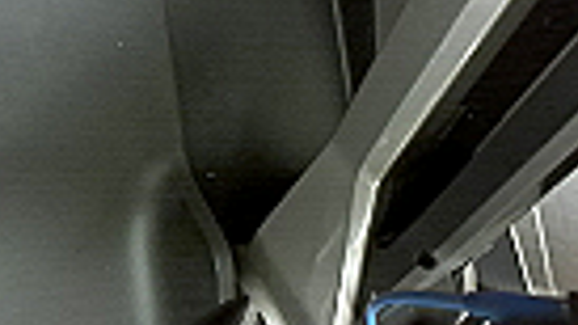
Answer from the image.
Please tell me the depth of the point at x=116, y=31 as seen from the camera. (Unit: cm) The depth is 21.0 cm.
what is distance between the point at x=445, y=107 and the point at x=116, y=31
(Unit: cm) approx 17.6 cm
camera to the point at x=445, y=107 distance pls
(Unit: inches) Roughly 6.0 in from the viewpoint.
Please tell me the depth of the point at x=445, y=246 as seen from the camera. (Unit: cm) It's roughly 15.3 cm from the lens.
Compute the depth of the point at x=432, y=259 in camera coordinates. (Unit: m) The camera is 0.163 m from the point at x=432, y=259.
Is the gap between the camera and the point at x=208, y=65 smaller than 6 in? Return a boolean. False
